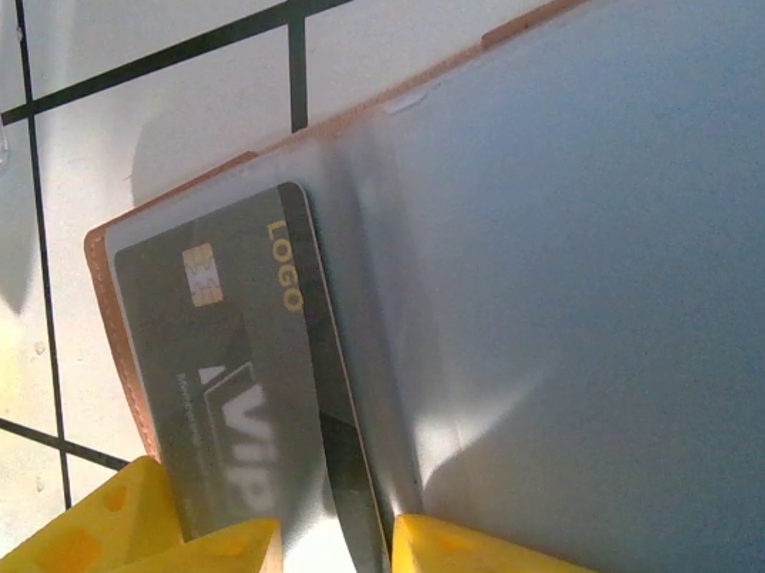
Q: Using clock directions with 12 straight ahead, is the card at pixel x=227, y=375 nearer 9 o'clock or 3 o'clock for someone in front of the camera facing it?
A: 3 o'clock
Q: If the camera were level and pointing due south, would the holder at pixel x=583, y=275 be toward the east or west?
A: west
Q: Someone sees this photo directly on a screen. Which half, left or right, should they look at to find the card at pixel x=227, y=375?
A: left
